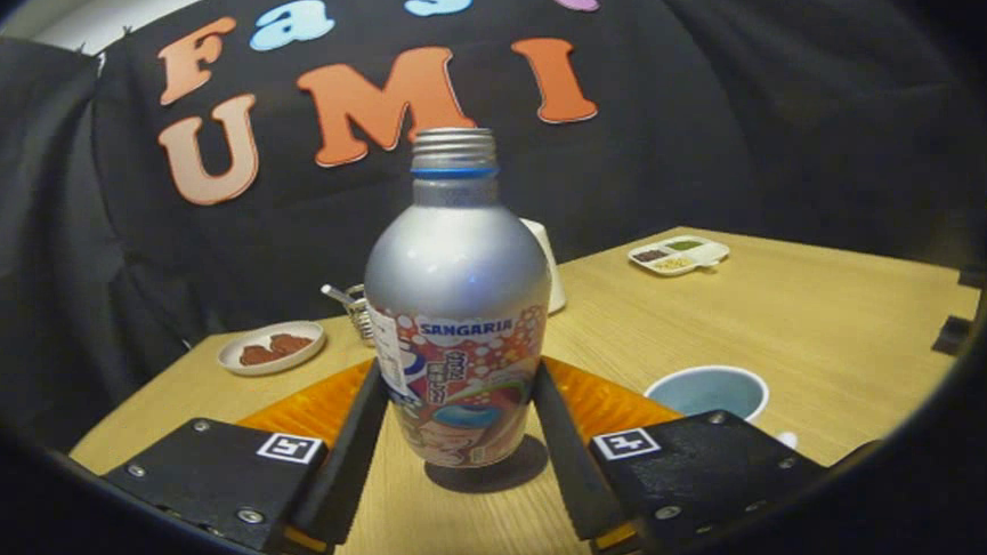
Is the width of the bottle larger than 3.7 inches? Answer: No.
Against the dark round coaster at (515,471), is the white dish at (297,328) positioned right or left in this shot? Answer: Left.
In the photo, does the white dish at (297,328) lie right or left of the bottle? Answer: Left.
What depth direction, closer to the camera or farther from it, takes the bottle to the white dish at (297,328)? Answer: Farther.
